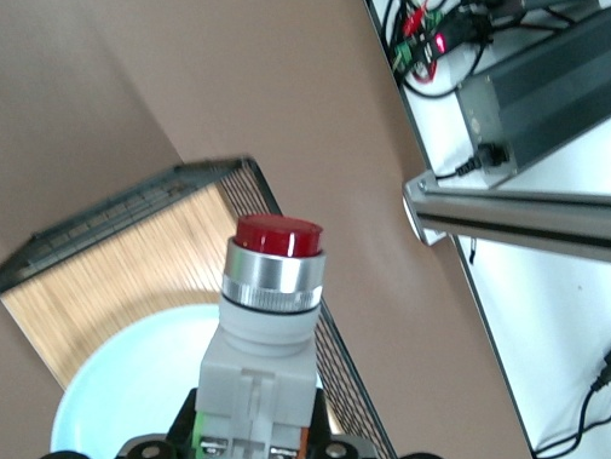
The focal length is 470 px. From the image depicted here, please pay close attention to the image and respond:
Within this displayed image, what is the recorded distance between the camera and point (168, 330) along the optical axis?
0.993 ft

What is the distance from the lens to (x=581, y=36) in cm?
56.3

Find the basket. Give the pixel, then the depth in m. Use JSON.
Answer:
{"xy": [110, 268], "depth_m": 0.292}

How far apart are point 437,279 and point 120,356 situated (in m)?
0.407

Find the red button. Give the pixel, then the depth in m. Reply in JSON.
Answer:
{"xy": [263, 322], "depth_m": 0.117}

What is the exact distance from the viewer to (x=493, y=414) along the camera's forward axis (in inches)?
25.41

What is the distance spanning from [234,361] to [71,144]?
37.7 centimetres

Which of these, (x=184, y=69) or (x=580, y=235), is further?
(x=184, y=69)

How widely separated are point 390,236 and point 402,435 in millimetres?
259

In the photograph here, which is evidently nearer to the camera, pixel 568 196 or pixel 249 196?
pixel 249 196

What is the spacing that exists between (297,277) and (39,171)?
383mm

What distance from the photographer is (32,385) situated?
1.399ft

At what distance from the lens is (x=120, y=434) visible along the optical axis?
0.304 m

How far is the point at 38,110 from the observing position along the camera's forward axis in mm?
407

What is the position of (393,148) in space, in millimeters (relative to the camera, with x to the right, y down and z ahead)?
(99, -91, 541)

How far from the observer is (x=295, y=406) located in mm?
117

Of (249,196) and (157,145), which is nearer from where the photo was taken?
(249,196)

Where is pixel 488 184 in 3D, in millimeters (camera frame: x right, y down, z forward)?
(225, -55, 591)

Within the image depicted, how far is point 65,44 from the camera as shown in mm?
410

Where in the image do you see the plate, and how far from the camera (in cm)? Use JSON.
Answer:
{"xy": [136, 384], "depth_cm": 30.3}
